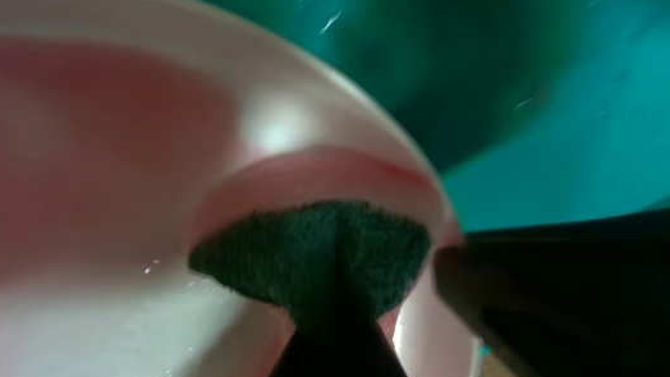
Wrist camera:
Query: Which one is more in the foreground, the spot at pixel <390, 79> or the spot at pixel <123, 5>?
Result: The spot at pixel <123, 5> is closer to the camera.
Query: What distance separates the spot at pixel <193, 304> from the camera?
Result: 9.5 centimeters from the camera.
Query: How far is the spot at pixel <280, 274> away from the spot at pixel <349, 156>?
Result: Estimated: 3.0 centimeters.
